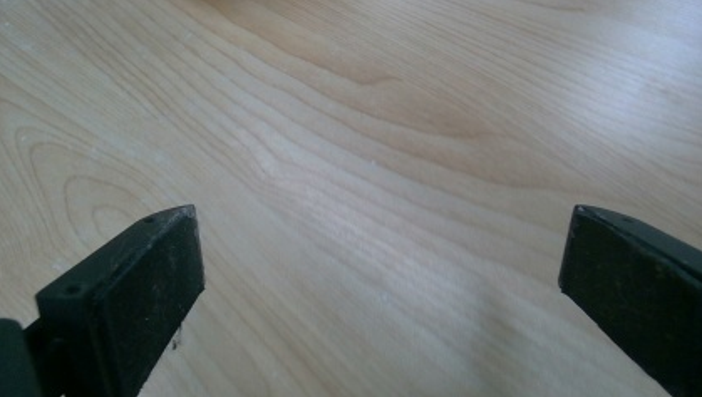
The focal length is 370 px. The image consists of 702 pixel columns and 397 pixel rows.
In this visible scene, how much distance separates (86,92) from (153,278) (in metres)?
0.155

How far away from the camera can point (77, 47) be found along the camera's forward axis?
0.635 ft

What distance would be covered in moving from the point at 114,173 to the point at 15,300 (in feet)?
0.186

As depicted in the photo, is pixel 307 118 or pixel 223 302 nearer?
pixel 223 302

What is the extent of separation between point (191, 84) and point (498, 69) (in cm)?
14.5

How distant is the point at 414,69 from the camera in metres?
0.171

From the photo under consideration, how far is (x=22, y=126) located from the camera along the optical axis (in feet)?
0.555

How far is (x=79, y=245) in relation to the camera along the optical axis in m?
0.139

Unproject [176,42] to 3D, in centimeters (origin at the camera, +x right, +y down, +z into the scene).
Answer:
(-9.2, -8.2, 19.1)

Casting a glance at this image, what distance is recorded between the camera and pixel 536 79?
16.3 centimetres

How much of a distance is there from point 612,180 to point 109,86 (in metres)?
0.228

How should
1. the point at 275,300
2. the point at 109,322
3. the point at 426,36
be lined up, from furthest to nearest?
the point at 426,36
the point at 275,300
the point at 109,322

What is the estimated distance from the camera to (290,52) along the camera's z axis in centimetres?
18.1

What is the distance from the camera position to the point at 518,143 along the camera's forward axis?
0.486 feet

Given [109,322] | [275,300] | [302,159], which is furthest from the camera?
[302,159]

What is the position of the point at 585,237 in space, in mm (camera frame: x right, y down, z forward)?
(54, 9, 84)

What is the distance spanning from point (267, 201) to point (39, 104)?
13.2 centimetres

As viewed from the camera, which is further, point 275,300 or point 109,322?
point 275,300

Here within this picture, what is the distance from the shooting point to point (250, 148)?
155 millimetres

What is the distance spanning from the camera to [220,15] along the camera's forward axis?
19.9 centimetres

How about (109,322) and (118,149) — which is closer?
(109,322)

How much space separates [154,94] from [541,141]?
176mm

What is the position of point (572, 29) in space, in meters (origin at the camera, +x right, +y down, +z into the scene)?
(0.109, -0.083, 0.177)
